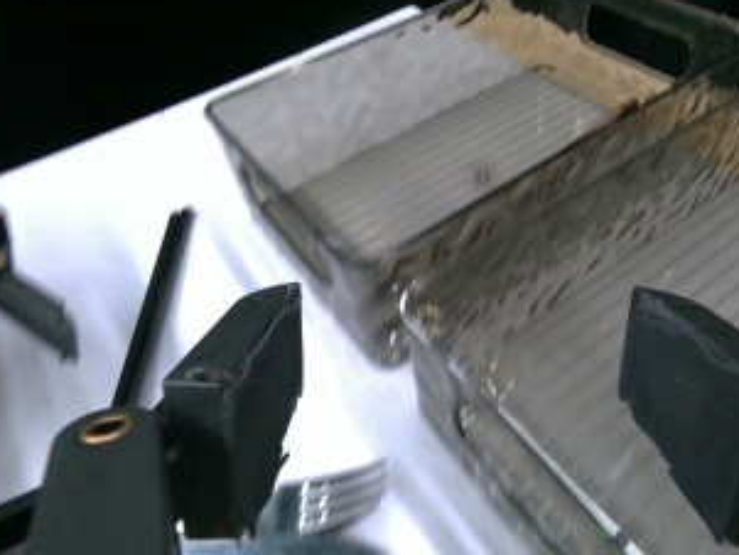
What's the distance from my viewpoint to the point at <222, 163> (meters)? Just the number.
0.384
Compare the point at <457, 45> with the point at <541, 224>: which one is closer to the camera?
point at <541, 224>
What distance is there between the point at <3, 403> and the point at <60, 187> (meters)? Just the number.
0.171
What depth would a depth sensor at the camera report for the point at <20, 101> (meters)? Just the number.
0.605
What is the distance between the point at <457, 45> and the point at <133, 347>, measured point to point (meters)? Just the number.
0.273
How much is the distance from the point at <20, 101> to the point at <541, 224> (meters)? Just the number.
0.620
